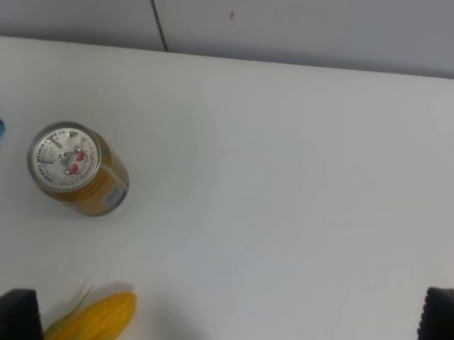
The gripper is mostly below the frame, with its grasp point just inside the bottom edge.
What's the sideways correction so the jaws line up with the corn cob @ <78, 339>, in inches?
4.8 in left or so.
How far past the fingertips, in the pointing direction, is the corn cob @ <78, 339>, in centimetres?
25.0 cm forward.
